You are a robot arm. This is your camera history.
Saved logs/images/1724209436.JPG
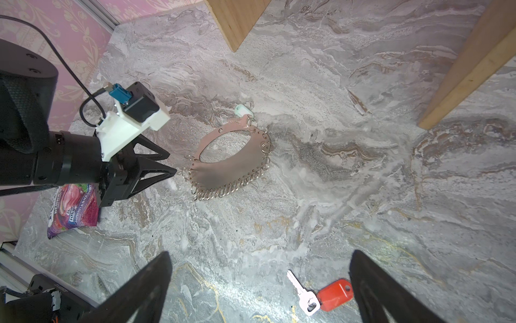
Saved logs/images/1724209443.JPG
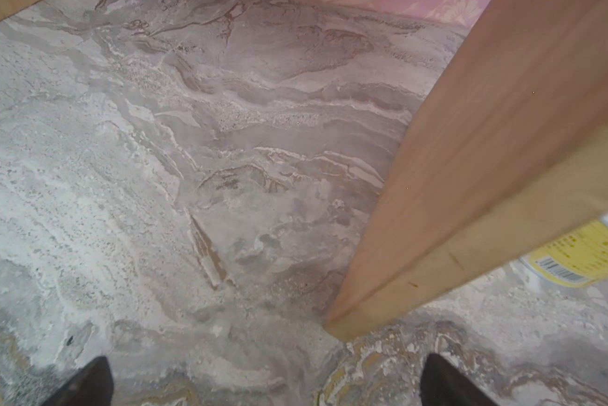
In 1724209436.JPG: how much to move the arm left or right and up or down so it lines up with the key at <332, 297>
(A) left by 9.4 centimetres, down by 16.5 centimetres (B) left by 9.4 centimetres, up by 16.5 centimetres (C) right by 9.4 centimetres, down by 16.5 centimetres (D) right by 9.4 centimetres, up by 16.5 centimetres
C
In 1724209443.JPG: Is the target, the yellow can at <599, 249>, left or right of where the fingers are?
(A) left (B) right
B
